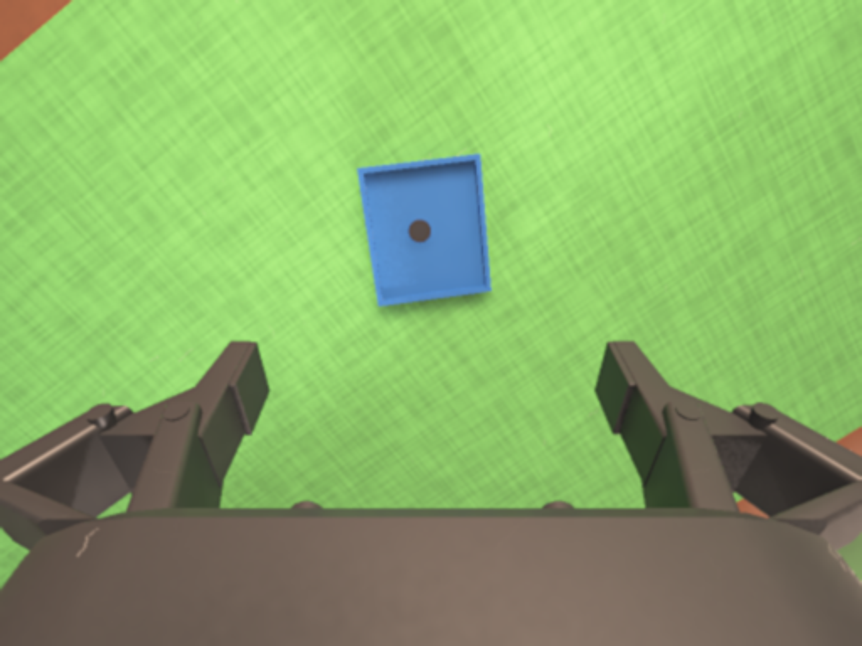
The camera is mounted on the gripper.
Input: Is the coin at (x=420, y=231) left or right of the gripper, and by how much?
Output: For the coin at (x=420, y=231): 10 mm left.
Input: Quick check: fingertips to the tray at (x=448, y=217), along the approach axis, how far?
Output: Around 284 mm forward.
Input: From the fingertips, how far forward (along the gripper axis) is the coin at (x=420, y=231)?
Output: Looks like 277 mm.
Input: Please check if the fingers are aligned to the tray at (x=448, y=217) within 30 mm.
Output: No
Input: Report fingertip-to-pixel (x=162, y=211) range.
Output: 351 mm in a straight line.
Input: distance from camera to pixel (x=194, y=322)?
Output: Roughly 403 mm.
